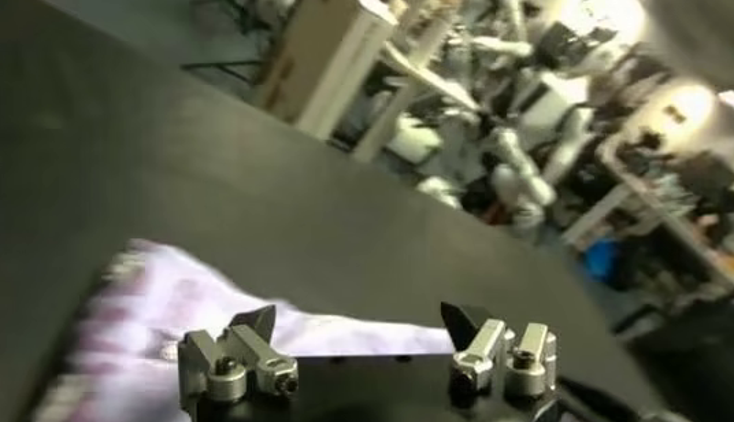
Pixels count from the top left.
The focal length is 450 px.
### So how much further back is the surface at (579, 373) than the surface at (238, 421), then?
Approx. 45.7 cm.

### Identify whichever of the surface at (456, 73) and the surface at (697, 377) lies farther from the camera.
The surface at (456, 73).

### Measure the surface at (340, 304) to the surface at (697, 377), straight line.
Approx. 168.8 cm.

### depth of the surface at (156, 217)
Approx. 35.0 cm.

